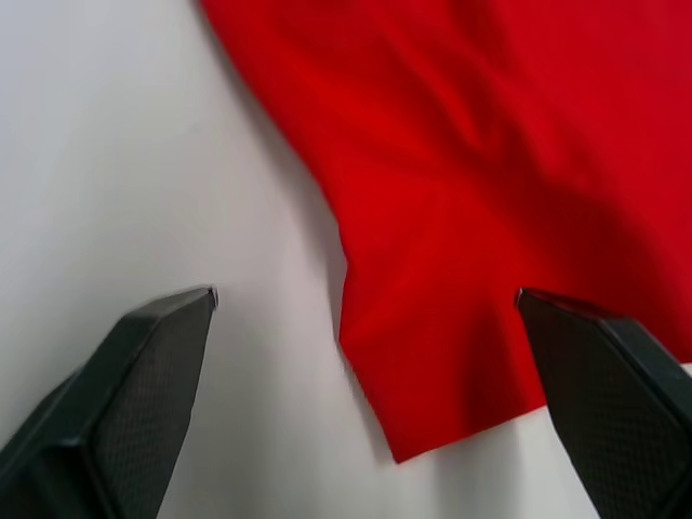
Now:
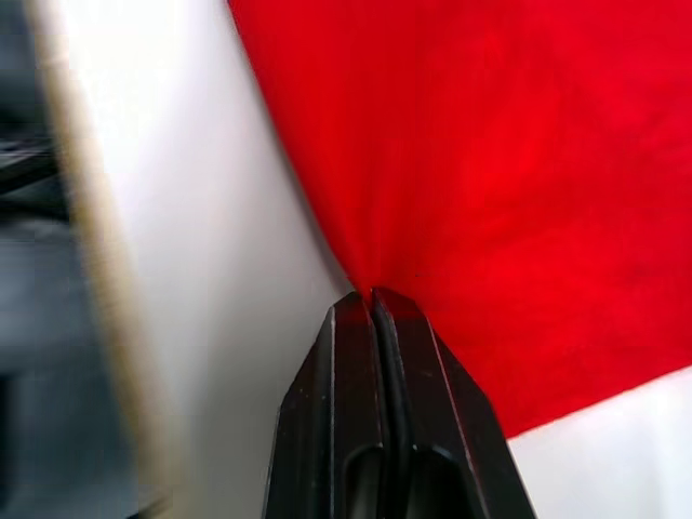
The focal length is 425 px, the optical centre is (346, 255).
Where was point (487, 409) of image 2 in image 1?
on the gripper
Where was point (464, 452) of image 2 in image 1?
on the gripper
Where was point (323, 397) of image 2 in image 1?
on the gripper
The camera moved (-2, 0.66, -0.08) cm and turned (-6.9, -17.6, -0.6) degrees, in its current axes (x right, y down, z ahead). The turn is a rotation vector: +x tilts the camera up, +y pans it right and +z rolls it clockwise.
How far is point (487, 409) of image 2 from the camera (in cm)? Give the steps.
In image 1: it moves with the camera, so can't triangulate
Depth by eye ≈ 6.1 cm
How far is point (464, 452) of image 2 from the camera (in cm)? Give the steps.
In image 1: it moves with the camera, so can't triangulate
Depth by eye ≈ 5.5 cm
